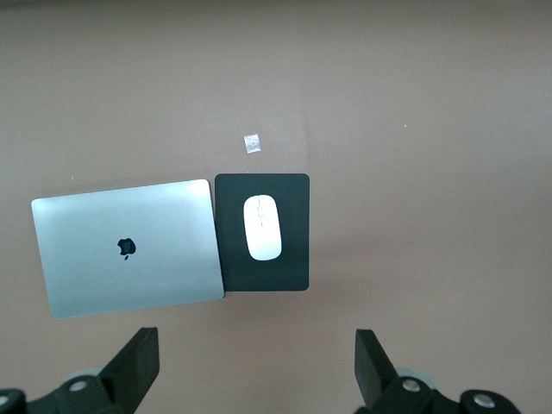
**Question:** Tell me the distance between the camera and the mouse @ (261,220). Reply in plain English.
**Answer:** Looking through the camera, the mouse @ (261,220) is about 0.557 m away.

**Question:** Gripper vs the mouse @ (261,220) in the camera picture: move up or move down to point straight at it? Reply in plain English.
**Answer:** For the fingers to point right at the mouse @ (261,220), the wrist-cam view says move up.

